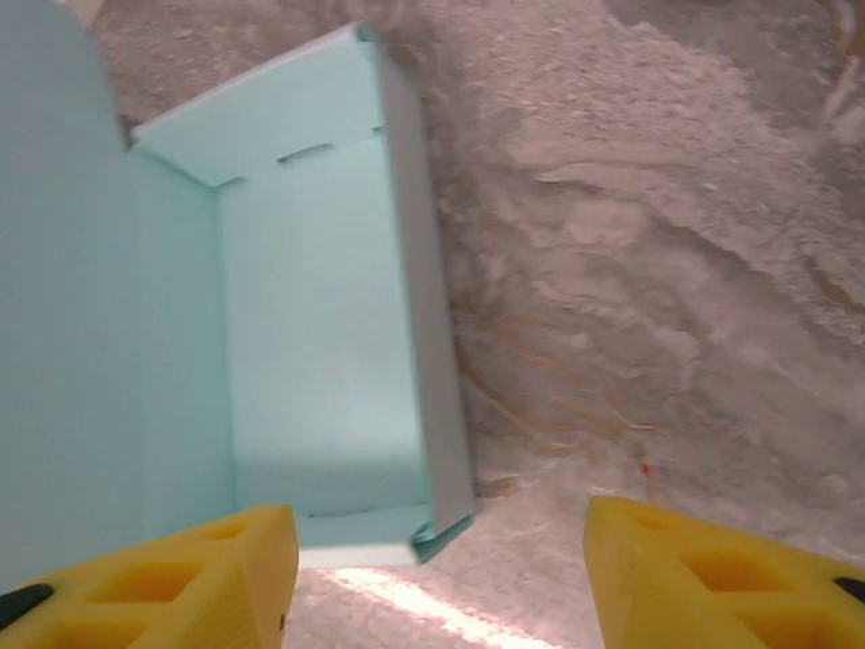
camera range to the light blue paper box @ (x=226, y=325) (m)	0.218
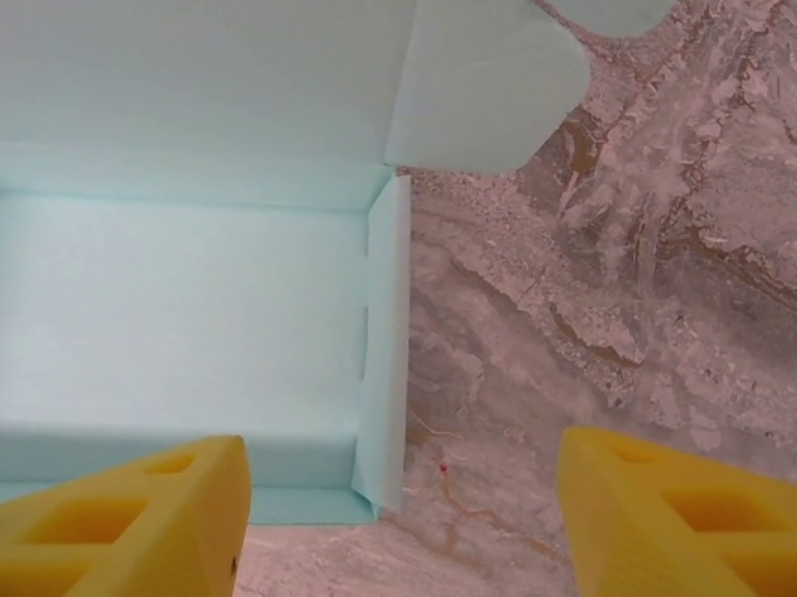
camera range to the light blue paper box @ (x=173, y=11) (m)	0.110
